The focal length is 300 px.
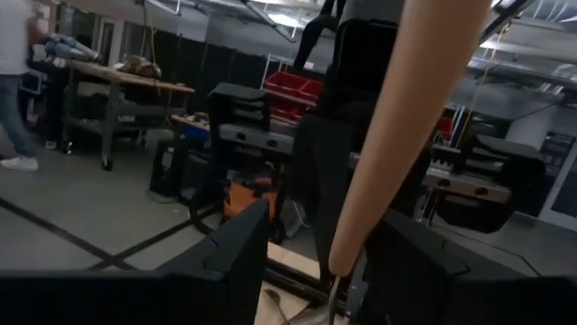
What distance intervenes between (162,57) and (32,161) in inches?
86.64

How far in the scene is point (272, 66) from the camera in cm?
468.6

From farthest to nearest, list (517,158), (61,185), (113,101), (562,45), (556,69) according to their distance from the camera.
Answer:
(556,69) → (562,45) → (113,101) → (61,185) → (517,158)

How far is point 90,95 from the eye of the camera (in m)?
3.50

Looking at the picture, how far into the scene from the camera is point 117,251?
2018mm

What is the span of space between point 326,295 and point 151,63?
398.7 centimetres

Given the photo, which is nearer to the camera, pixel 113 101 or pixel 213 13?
pixel 113 101

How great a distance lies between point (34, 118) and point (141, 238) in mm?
2433

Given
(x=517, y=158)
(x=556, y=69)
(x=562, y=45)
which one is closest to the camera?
(x=517, y=158)

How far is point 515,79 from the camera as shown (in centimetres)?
451.2

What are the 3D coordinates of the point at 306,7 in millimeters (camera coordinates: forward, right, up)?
(4453, 264, 2270)

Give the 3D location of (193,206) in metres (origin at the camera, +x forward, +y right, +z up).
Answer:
(2.915, -0.905, -0.418)

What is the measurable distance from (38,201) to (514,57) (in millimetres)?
5940

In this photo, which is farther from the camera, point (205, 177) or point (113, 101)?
point (113, 101)

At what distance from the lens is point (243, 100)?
0.588ft

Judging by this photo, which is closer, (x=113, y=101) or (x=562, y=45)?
(x=113, y=101)

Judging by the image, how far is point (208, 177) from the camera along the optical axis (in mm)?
2912

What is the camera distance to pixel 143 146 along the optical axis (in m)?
4.47

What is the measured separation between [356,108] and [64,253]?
7.463ft

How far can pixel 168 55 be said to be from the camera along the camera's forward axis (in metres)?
4.39

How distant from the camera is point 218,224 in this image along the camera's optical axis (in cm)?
278.1

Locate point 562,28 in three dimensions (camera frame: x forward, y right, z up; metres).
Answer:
(3.979, 3.665, 1.788)

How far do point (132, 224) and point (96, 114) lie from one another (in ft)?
5.93
